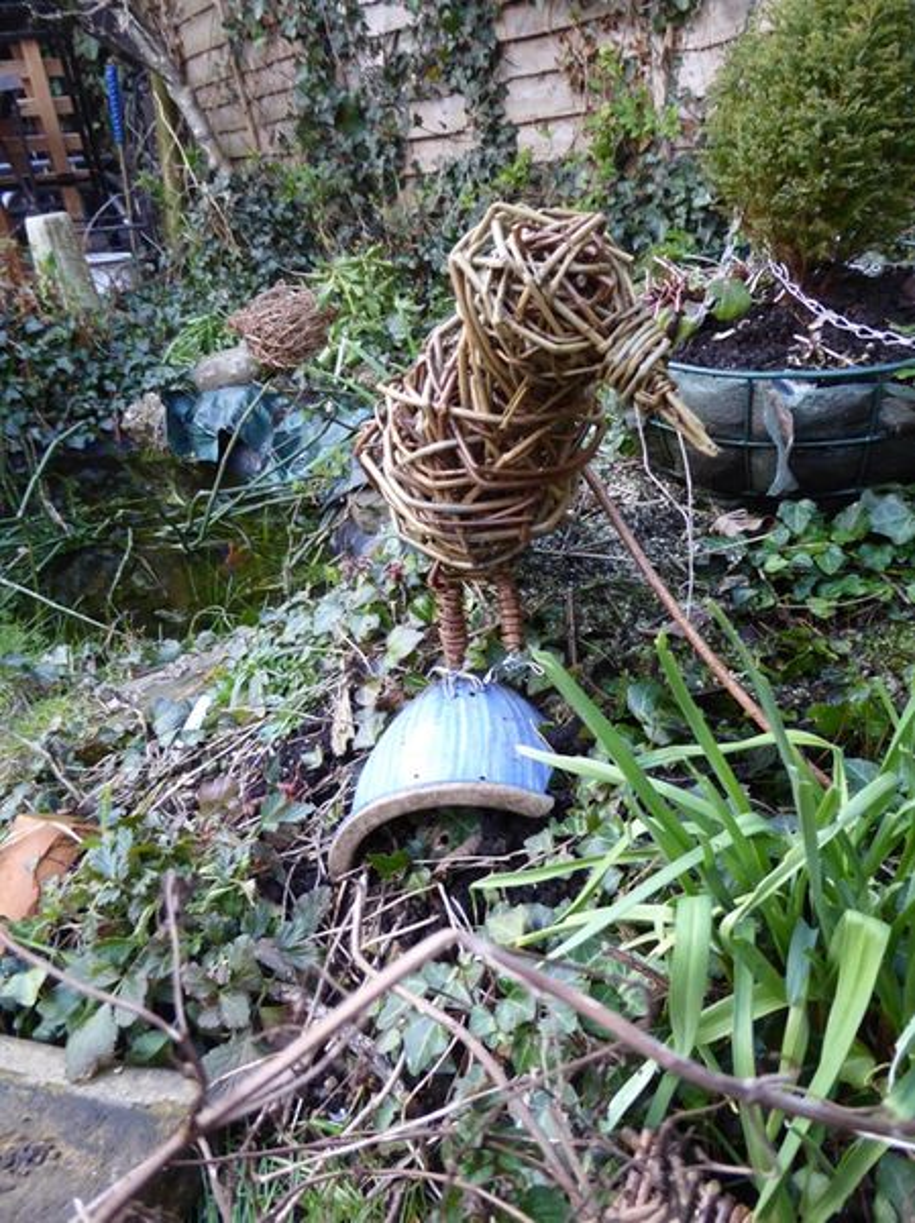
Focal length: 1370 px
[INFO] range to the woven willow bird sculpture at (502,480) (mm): 1026
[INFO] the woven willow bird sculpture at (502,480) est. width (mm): 260
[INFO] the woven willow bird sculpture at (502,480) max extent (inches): 20.5
